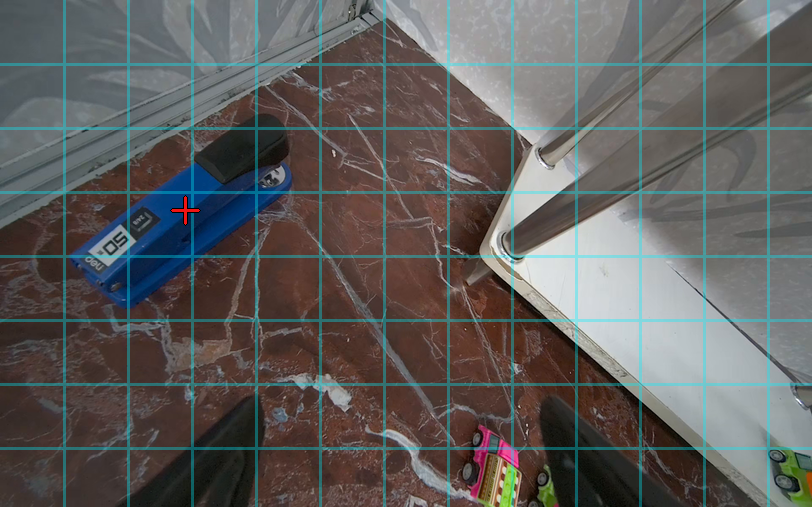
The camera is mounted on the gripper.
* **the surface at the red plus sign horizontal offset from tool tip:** 13.5 centimetres to the left.
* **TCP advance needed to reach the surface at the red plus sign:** 11.0 centimetres.
